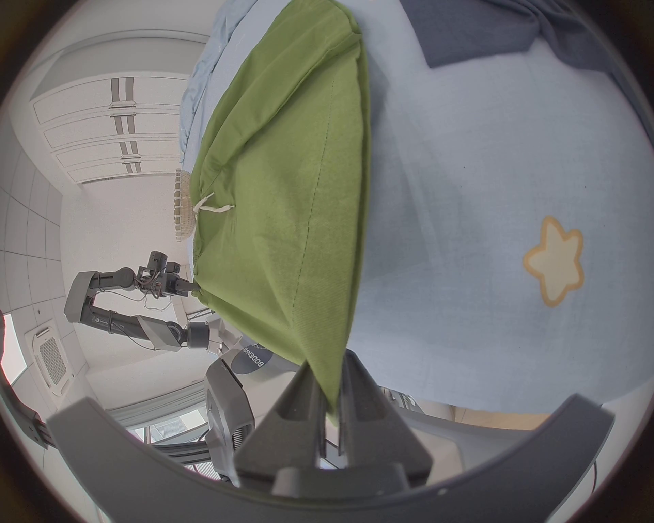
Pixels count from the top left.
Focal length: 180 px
Q: What is the distance between the camera and point (x=406, y=361), in millimeters?
A: 107 mm.
Q: Which object has the greater depth, point (x=166, y=313) or point (x=471, y=333)?
A: Point (x=166, y=313).
Q: Give me the range from the camera to point (x=407, y=329). In millimeters, please.
A: 103 mm.
